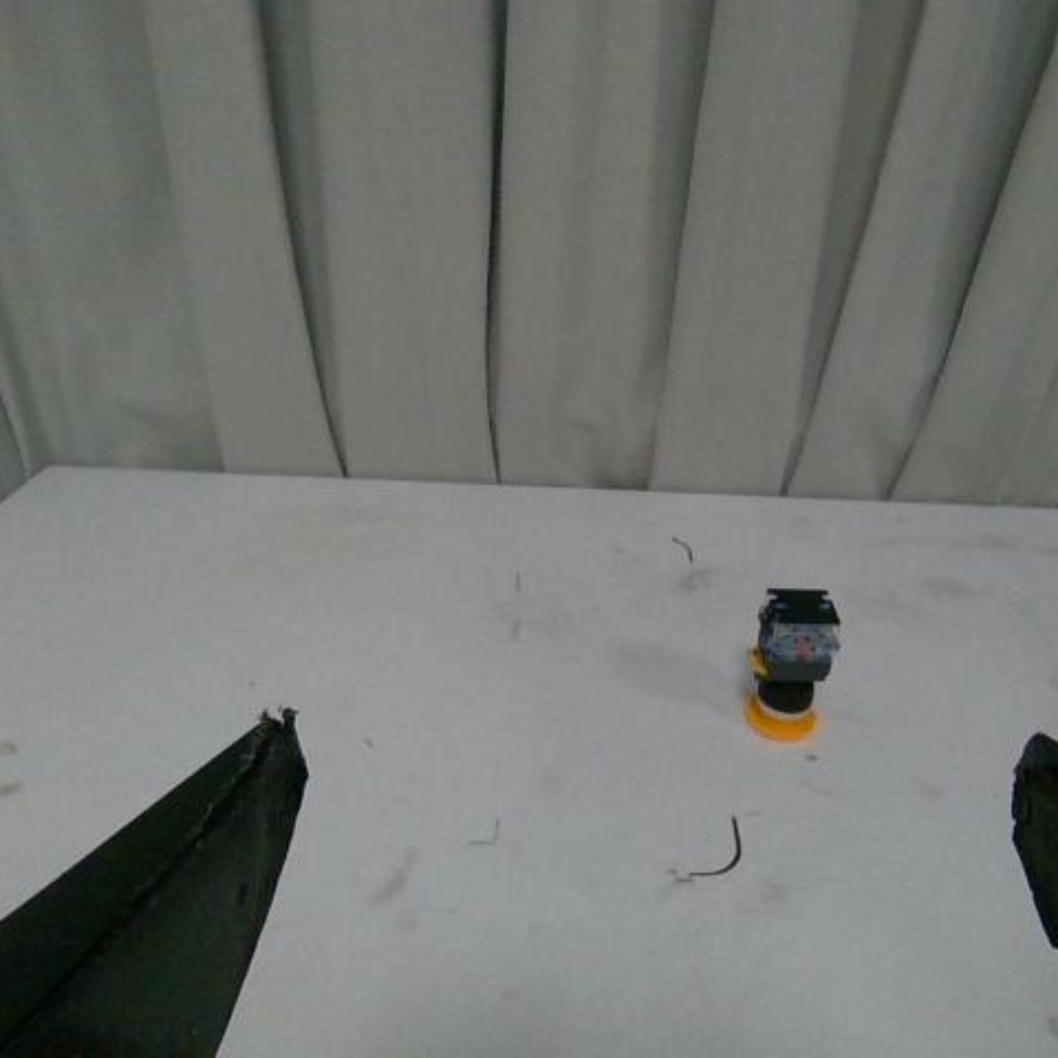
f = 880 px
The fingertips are 262mm off the table.
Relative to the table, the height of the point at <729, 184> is 243mm.
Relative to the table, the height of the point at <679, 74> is 304mm.
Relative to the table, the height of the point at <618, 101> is 288mm.
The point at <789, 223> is 221mm above the table.
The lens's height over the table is 332mm.
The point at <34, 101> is 275mm above the table.
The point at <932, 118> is 286mm above the table.
